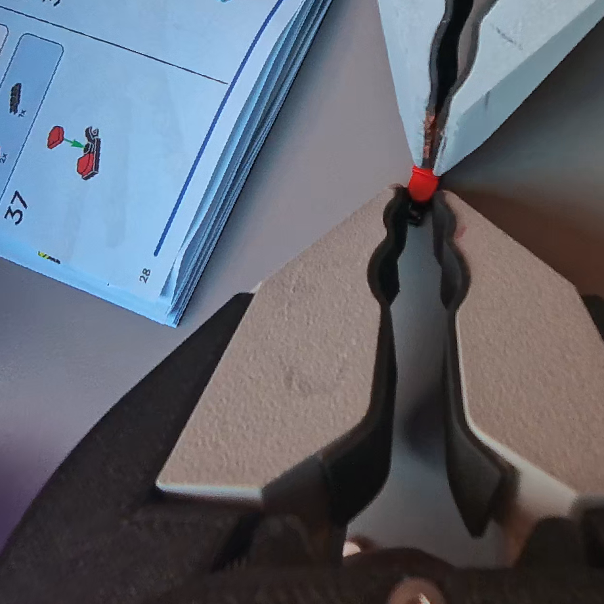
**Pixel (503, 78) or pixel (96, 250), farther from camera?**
Pixel (96, 250) sits farther back.

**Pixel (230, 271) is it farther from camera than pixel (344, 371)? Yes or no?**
Yes

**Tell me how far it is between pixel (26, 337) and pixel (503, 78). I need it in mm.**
Just about 151 millimetres.

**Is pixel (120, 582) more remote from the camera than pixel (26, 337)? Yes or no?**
No

